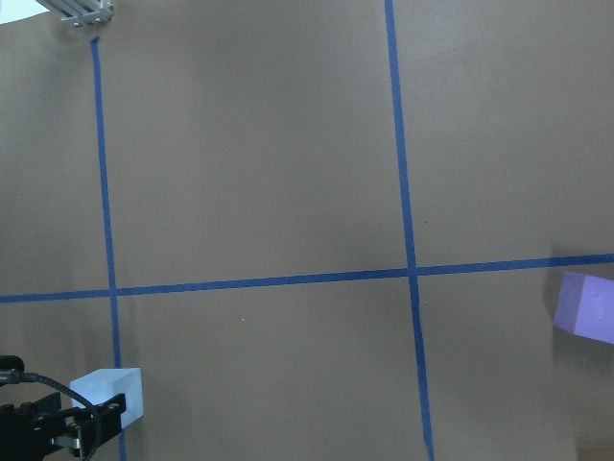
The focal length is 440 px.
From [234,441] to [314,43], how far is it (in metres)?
0.508

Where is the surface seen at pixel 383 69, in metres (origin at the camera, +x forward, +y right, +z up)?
(0.536, 0.092, 0.193)

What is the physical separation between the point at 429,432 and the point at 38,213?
58.9 cm

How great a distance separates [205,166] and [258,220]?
10.1 cm

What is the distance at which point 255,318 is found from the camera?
556 mm

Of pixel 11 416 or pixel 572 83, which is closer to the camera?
pixel 11 416

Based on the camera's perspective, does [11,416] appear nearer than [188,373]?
Yes

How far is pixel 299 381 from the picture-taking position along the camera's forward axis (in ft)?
1.779

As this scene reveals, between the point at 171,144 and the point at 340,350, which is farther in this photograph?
the point at 171,144

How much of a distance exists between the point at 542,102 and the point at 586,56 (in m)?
0.069

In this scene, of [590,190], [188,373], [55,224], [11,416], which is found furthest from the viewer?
[55,224]

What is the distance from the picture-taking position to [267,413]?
21.60 inches

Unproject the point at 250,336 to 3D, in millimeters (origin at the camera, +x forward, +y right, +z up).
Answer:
(556, -71, -135)

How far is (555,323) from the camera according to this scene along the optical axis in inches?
19.04

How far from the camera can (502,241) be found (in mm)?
504

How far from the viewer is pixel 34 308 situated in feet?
2.025

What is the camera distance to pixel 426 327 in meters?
0.516

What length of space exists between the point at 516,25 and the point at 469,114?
4.51 inches

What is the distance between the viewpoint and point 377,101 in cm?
53.7

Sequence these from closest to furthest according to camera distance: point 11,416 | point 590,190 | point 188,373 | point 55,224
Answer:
point 11,416 < point 590,190 < point 188,373 < point 55,224

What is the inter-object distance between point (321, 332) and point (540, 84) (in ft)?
1.259

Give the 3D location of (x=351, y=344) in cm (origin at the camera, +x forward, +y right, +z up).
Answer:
(53.2, 5.3, -13.9)

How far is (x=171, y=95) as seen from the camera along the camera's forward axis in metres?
0.588
